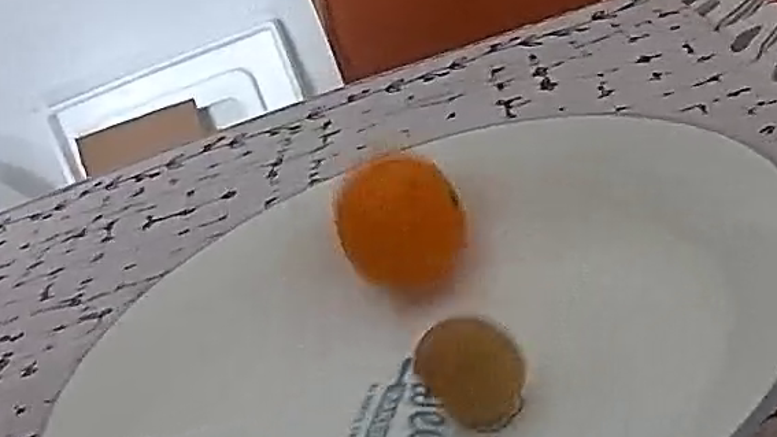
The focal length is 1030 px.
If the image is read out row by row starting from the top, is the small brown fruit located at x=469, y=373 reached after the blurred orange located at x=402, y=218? Yes.
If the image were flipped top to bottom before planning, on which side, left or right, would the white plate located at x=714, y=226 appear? Right.
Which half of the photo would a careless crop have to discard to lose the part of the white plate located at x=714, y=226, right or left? Right.
